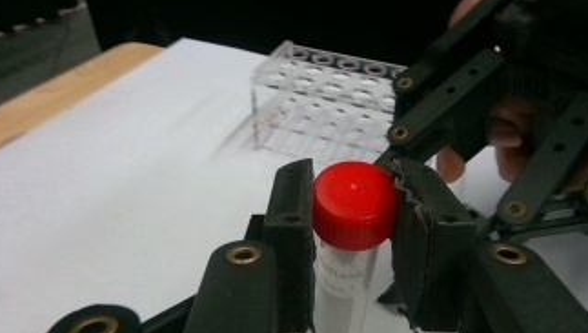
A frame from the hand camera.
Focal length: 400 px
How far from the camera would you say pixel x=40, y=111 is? 44.4 cm.
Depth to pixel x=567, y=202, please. 11.3 cm.
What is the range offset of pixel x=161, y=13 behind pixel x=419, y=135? 125.4 cm.
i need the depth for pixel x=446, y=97 15.0 cm.
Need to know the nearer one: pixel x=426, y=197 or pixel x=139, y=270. Pixel x=426, y=197.
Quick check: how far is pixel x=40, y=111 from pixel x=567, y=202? 49.0 cm.
